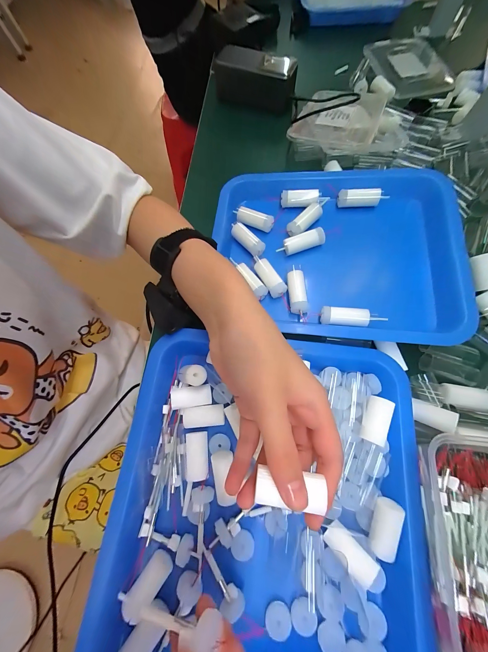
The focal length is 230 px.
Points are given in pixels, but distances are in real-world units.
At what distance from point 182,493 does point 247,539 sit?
0.232 ft

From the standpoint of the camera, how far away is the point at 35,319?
9.33 inches

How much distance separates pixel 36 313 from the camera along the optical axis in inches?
9.35

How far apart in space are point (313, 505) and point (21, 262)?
31.0 centimetres

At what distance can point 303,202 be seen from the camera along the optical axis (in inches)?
12.14

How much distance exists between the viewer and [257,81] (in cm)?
37.7

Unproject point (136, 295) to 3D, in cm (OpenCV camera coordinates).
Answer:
(-39.6, -11.2, 84.0)

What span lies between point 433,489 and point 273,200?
1.178 feet

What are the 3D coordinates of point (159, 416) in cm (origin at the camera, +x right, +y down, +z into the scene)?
(-8.7, 9.3, 23.6)

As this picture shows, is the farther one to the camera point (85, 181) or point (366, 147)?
point (366, 147)

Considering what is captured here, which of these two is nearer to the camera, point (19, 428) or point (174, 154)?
point (19, 428)

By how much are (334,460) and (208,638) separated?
0.11m

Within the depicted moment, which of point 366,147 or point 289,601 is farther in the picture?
point 366,147

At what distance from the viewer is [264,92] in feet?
1.28

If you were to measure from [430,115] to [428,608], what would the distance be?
61.8 centimetres

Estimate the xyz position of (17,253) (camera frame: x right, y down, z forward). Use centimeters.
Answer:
(-21.1, -6.8, 21.2)

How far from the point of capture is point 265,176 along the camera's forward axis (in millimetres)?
312

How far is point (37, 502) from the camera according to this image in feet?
1.09

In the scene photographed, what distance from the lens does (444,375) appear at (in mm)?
251

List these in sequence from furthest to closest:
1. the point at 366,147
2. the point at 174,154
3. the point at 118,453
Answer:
the point at 174,154 → the point at 118,453 → the point at 366,147

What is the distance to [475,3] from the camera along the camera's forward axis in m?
0.46

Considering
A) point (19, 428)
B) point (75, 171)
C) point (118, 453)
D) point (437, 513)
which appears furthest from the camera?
point (118, 453)

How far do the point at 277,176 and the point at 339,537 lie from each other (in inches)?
15.77
